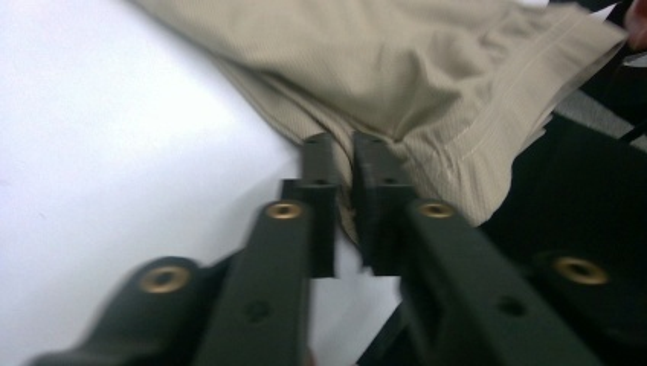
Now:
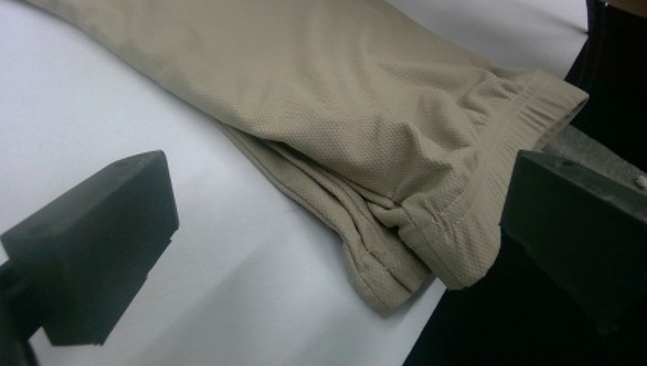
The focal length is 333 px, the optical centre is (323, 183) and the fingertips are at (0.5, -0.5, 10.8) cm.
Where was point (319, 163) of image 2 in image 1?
[315, 96]
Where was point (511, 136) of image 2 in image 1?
[533, 77]
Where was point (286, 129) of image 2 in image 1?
[280, 56]
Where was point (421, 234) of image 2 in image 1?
[422, 170]
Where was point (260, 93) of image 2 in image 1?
[254, 20]
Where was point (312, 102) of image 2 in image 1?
[310, 30]
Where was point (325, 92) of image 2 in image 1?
[327, 22]
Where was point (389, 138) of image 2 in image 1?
[393, 65]
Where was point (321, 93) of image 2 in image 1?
[322, 23]
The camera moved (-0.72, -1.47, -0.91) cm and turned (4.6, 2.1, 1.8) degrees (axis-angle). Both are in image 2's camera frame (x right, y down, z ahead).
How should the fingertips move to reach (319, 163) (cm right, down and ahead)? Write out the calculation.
Match in image 1: (315, 96)
Lens distortion: small
With the camera's turn undone = (315, 96) rotated by (-4.6, -2.1, -1.8) degrees = (301, 124)
Shift in y = 124 − 163 = -39 px
Pixels from centre = 124 − 183 = -59 px
Depth = (focal length × move down − pixels from centre × move ahead) ÷ shift = (333 × (-1.47) − (-59) × (-0.91)) ÷ (-39) = (-489.51 − 53.69) ÷ (-39) = -543.2 ÷ (-39) = 13.9 cm
Right of the camera = (x − centre x) × depth ÷ focal length = (319 − 323) × 13.9 ÷ 333 = -0.2 cm
Down from the camera = (y − centre y) × depth ÷ focal length = (163 − 183) × 13.9 ÷ 333 = -0.8 cm
Offset = (right, down, depth) − fingertips = (-0.2, -0.8, 13.9) − (0.5, -0.5, 10.8) = (-0.7, -0.3, 3.1) cm
Between the fingers? no
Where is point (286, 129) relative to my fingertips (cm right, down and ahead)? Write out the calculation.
Match in image 1: (280, 56)
Lens distortion: small
With the camera's turn undone = (280, 56) rotated by (-4.6, -2.1, -1.8) degrees = (265, 87)
Shift in y = 87 − 129 = -42 px
Pixels from centre = 87 − 183 = -96 px
Depth = (focal length × move down − pixels from centre × move ahead) ÷ shift = (333 × (-1.47) − (-96) × (-0.91)) ÷ (-42) = (-489.51 − 87.36) ÷ (-42) = -576.87 ÷ (-42) = 13.7 cm
Right of the camera = (x − centre x) × depth ÷ focal length = (286 − 323) × 13.7 ÷ 333 = -1.5 cm
Down from the camera = (y − centre y) × depth ÷ focal length = (129 − 183) × 13.7 ÷ 333 = -2.2 cm
Offset = (right, down, depth) − fingertips = (-1.5, -2.2, 13.7) − (0.5, -0.5, 10.8) = (-2.0, -1.7, 2.9) cm
Between the fingers? no
